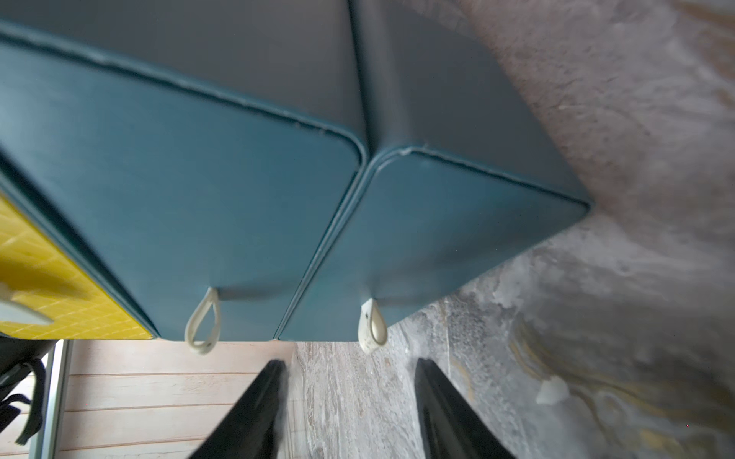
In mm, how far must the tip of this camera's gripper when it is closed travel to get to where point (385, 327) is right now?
32

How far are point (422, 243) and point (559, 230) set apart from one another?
4.6 centimetres

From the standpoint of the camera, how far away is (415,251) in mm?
92

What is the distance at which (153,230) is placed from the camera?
7.4 cm

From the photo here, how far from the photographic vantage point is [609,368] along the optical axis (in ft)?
0.238

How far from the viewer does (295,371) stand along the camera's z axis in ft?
1.660

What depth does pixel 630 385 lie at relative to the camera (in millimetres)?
68

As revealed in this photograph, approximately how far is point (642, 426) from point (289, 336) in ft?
0.543

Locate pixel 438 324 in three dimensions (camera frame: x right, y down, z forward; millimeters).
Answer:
(46, 50, 140)

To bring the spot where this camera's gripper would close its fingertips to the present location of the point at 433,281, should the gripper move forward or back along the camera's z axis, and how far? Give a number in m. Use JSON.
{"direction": "forward", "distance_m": 0.022}

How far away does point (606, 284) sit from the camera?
2.97 inches

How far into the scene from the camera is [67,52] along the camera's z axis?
0.131ft

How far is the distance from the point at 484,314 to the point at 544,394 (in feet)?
0.106

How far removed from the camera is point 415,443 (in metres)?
0.147

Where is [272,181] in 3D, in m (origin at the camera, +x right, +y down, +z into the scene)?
(-0.019, -0.010, 0.061)

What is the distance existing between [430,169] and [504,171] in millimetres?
21

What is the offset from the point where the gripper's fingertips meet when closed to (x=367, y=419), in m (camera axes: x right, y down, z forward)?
(0.011, 0.094, 0.111)

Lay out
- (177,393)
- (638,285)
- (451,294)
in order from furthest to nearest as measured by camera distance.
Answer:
(177,393)
(451,294)
(638,285)

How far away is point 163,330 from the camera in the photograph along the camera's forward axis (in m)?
0.152

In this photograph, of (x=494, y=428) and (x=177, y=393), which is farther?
(x=177, y=393)

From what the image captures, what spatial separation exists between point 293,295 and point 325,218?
60 mm

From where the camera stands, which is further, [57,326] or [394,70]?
[57,326]

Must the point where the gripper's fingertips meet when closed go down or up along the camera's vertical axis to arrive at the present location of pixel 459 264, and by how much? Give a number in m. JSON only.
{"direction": "up", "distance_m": 0.036}

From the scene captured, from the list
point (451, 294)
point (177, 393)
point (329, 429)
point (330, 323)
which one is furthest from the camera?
point (177, 393)

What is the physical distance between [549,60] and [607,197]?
58mm

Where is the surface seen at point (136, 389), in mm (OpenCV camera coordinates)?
(-439, 311, 522)

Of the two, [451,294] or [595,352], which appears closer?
[595,352]
